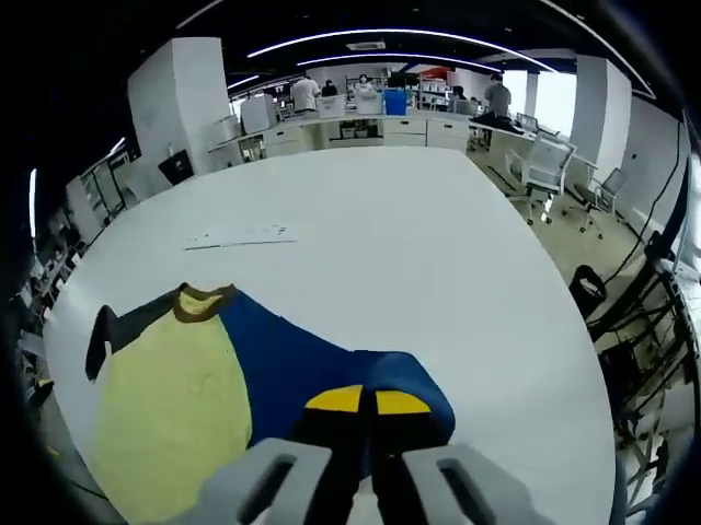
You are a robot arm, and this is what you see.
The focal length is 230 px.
Of the blue sleeve seen at 297,356 and point 518,264, the one sitting further away is point 518,264.
The range from the camera to point 521,226 is 14.9 in.
Point 494,140 sits 93.9 in from the camera.
